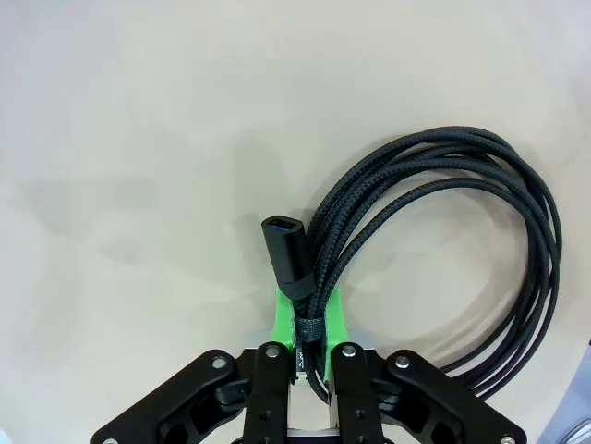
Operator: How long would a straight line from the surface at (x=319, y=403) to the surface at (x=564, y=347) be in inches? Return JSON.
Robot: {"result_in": 7.7}
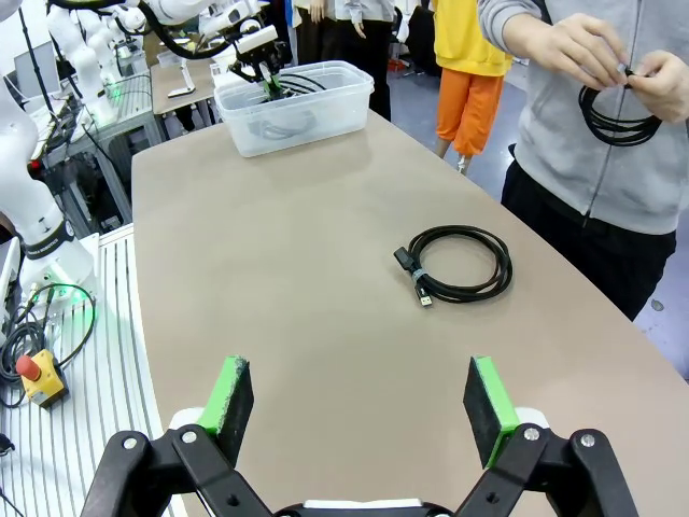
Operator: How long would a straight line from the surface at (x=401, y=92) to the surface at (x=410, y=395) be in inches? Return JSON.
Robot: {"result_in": 134.3}
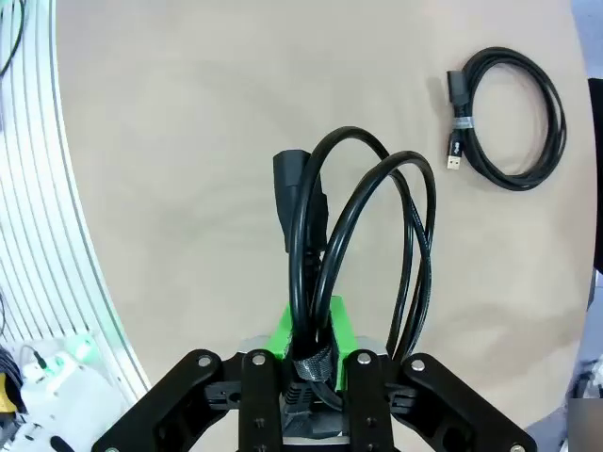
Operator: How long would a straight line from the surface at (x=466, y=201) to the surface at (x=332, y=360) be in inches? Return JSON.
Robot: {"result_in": 10.0}
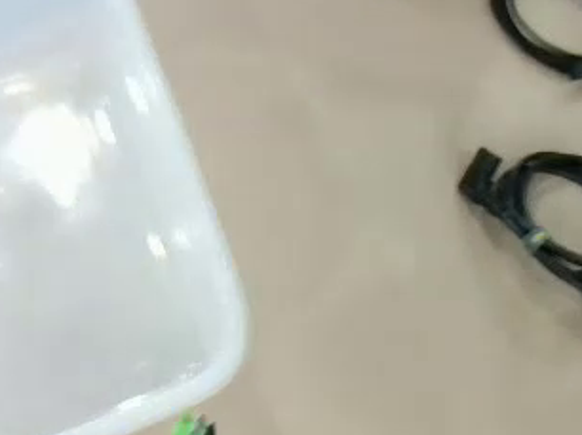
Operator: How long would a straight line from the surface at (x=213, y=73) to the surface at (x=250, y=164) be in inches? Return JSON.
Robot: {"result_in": 3.5}
